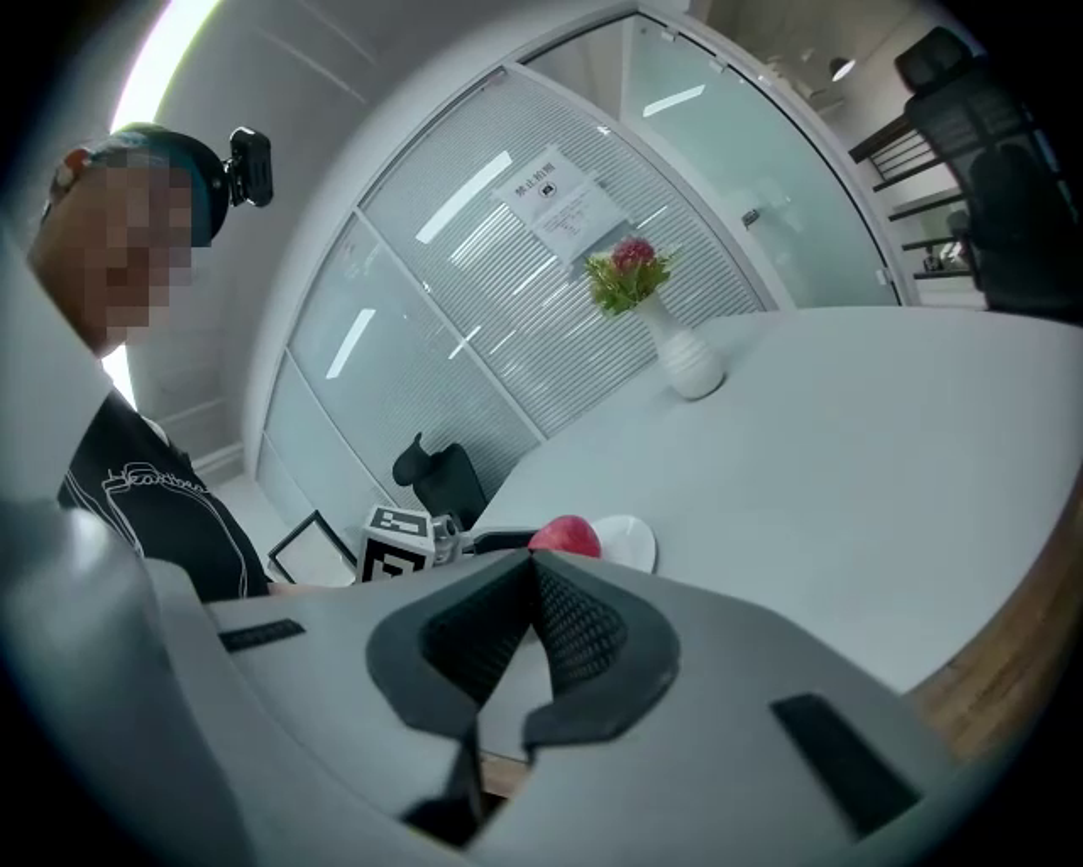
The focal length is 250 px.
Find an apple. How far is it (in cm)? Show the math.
Pixel: (567, 537)
Endpoints: (538, 530), (597, 538)
Span in the image = √((597 − 538)² + (538 − 530)²) = 60 px
Physical span ≈ 5.9 cm
Depth = focal length × physical span / span in the image = 250 × 5.9 / 60 = 24.6 cm
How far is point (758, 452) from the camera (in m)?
0.23
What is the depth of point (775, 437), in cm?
22.0
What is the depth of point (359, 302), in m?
1.16
